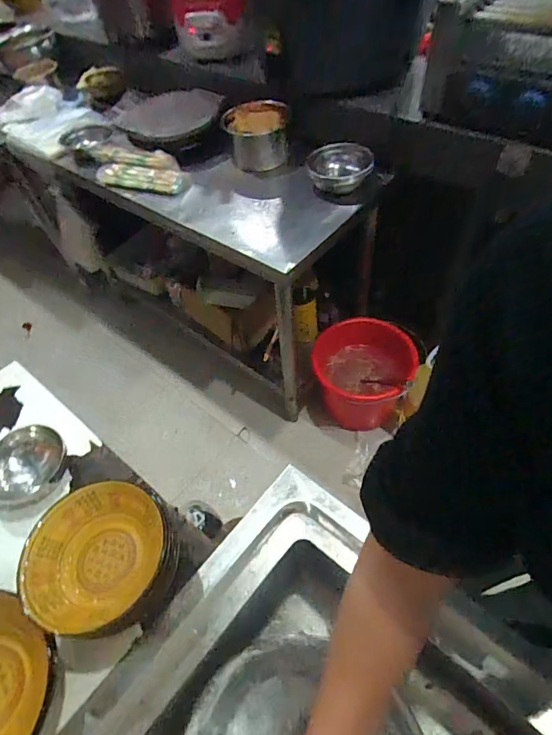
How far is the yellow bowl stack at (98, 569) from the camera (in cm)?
54.7
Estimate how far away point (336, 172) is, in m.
1.04
